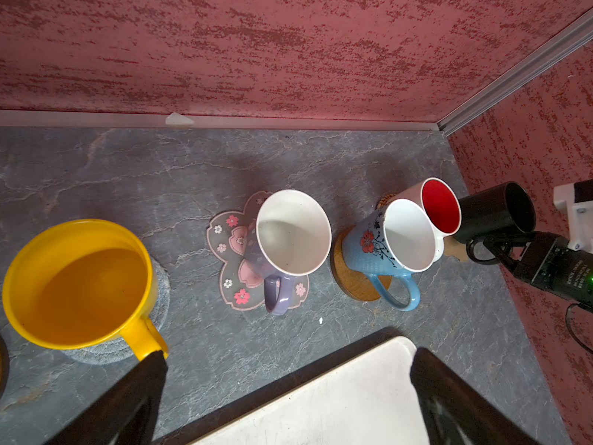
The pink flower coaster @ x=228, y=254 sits 233 millimeters from the gripper's fingertips.
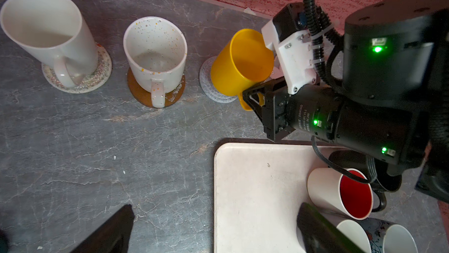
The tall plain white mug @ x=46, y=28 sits 346 millimeters from the gripper's fingertips.
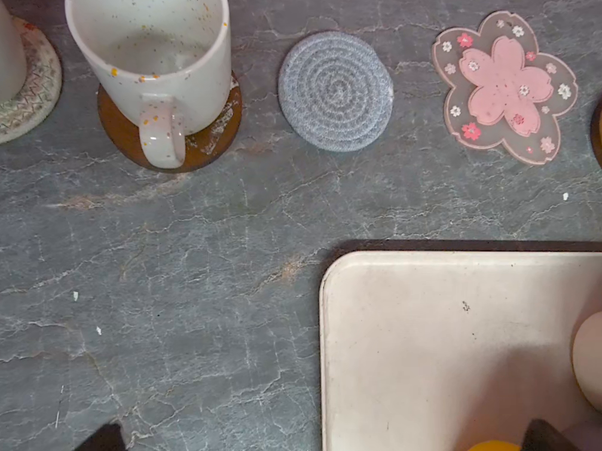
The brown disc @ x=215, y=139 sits 266 millimeters from the gripper's fingertips.
